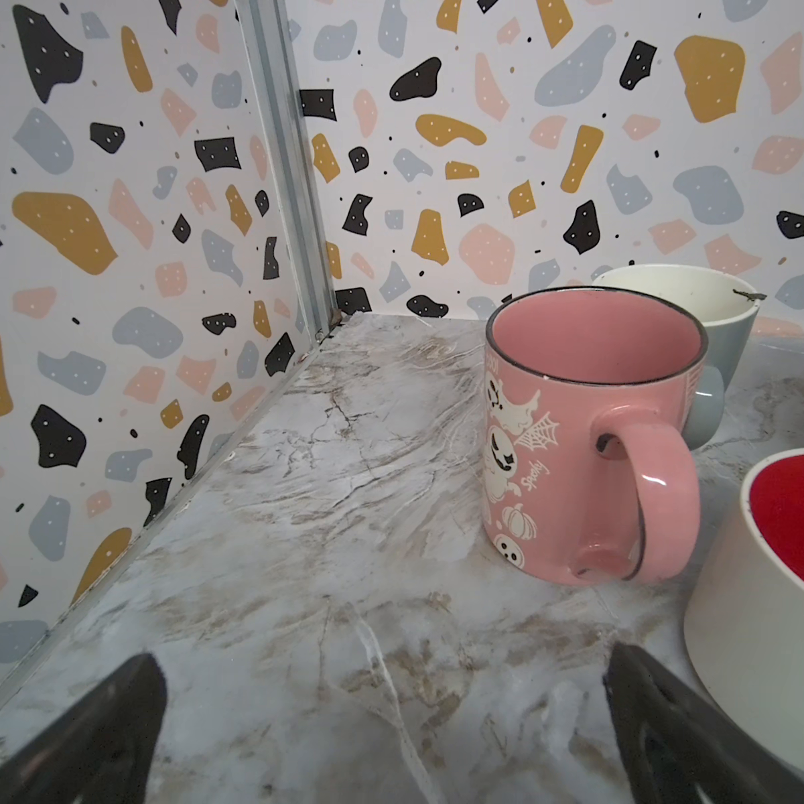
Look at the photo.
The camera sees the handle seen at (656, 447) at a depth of 15 cm.
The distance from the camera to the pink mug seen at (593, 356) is 23 cm.
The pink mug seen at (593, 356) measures 8 cm across.
